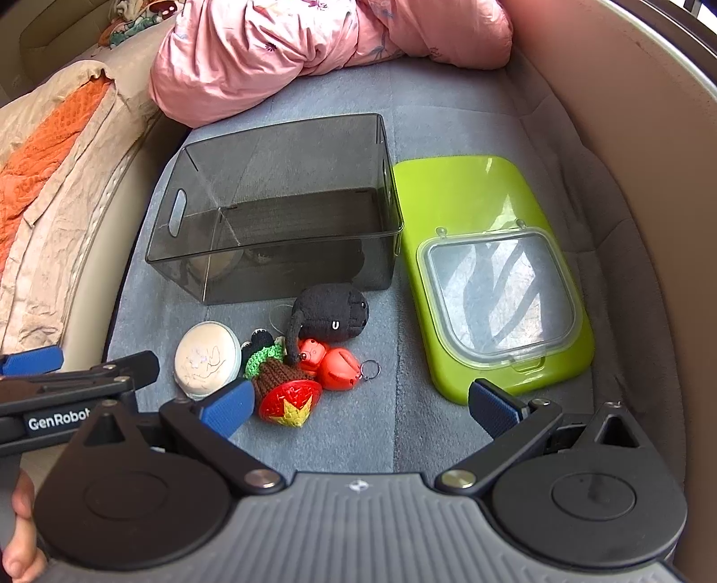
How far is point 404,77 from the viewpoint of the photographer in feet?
2.102

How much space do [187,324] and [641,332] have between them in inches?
24.79

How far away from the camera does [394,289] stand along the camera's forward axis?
1.453ft

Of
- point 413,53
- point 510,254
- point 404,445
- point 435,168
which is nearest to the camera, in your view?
point 404,445

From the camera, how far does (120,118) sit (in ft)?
2.197

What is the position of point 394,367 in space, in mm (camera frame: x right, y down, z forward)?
(42, 77, 402)

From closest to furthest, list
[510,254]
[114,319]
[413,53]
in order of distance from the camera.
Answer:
1. [510,254]
2. [413,53]
3. [114,319]

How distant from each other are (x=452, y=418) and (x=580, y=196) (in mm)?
410

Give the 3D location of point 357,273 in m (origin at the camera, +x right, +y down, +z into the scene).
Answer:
(-0.003, -0.036, 0.398)

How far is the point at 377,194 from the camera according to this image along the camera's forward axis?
50.9 cm

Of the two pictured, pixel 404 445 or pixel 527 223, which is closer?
pixel 404 445

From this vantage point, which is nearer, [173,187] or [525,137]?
[173,187]

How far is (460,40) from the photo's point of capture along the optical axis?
21.08 inches

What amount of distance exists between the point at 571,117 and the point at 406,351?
0.534 metres

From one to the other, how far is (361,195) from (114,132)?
79.3 centimetres

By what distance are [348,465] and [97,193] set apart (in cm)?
90.4

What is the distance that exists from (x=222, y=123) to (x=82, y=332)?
0.627 metres

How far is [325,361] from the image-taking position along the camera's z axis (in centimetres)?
37.4

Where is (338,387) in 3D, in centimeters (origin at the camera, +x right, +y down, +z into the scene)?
(-2.6, 9.7, 37.8)

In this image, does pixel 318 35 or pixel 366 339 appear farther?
pixel 318 35

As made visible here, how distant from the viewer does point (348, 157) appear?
0.456m

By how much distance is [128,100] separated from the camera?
2.211ft

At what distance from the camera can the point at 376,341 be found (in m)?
0.418
